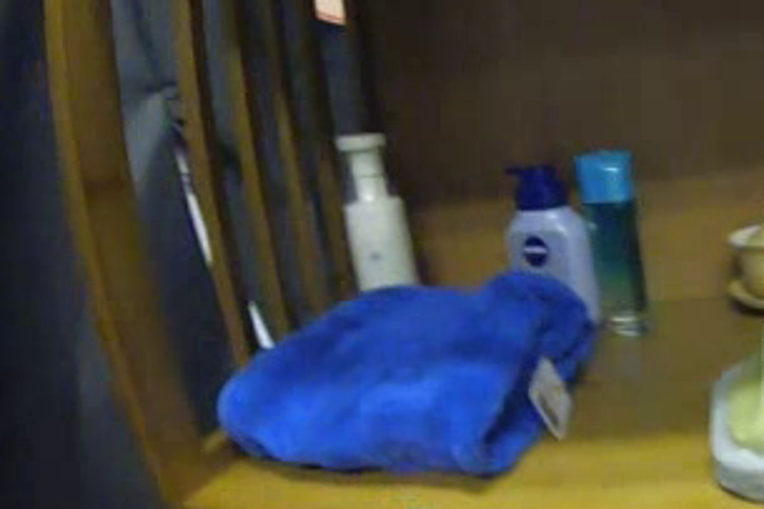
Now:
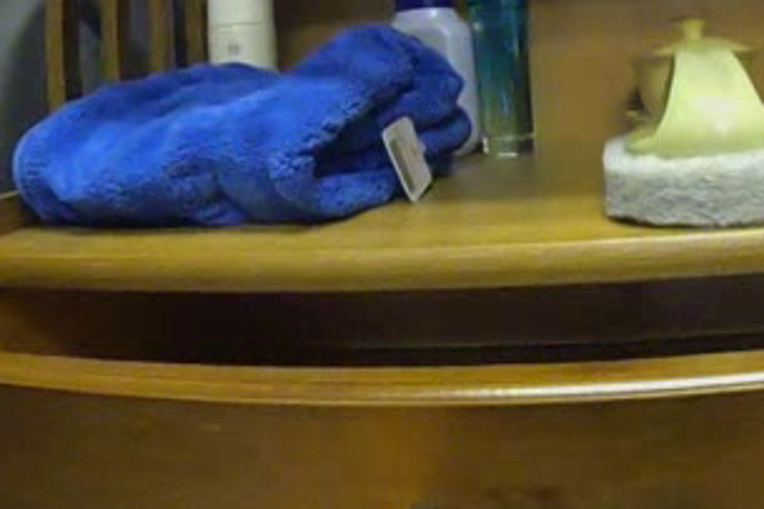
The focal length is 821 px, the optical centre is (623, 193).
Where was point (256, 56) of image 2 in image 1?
[399, 268]
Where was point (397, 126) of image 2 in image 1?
[539, 374]
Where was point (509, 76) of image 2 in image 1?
[624, 260]
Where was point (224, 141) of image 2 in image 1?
[410, 428]
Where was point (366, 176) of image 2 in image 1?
[522, 429]
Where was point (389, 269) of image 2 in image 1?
out of view
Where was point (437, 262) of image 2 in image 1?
out of view
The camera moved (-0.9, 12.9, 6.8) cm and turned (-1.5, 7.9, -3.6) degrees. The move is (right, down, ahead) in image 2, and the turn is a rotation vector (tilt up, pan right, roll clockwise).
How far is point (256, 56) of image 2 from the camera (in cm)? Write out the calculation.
Same point in image 1: (399, 268)
Lens distortion: too large to triangulate
Estimated depth ≈ 50.5 cm
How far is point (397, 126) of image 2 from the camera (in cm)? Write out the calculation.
Same point in image 1: (539, 374)
Lens distortion: too large to triangulate
Estimated depth ≈ 35.9 cm
